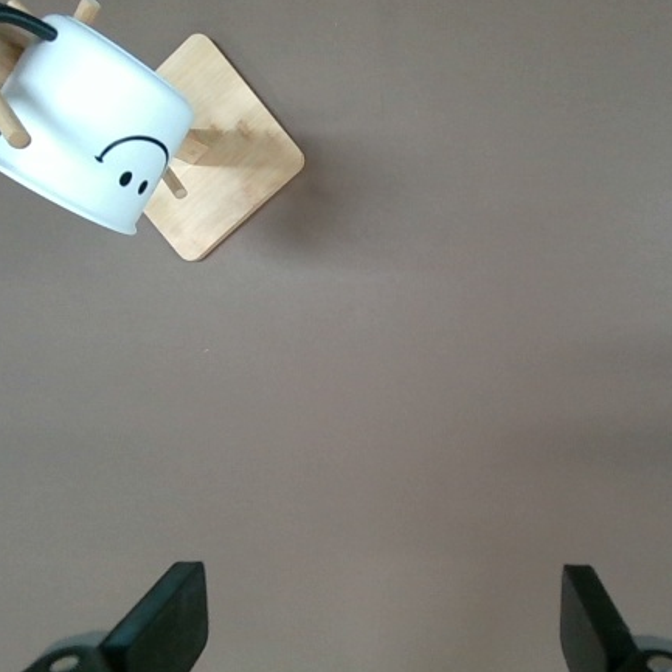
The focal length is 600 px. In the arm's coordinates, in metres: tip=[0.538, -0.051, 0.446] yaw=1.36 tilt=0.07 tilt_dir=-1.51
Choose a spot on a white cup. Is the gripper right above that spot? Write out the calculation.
White cup: pixel (104, 123)
Where the gripper would land: (444, 382)
Offset right in the picture: about -0.170 m
Offset up in the picture: about 0.181 m
Picture right, in the arm's axes = (cos(yaw), sin(yaw)) = (cos(1.36), sin(1.36)) = (0.209, 0.978)
Picture up, in the arm's axes = (-sin(yaw), cos(yaw)) = (-0.978, 0.209)
Move = offset right * picture right + offset up * picture up = -0.170 * (0.209, 0.978) + 0.181 * (-0.978, 0.209) = (-0.213, -0.128) m
Target = tip + move = (0.538, -0.051) + (-0.213, -0.128) = (0.325, -0.179) m
Distance to move = sqrt((-0.213)^2 + (-0.128)^2) = 0.249 m
Lined up (within 0.02 m)? 0.249 >= 0.02, so no
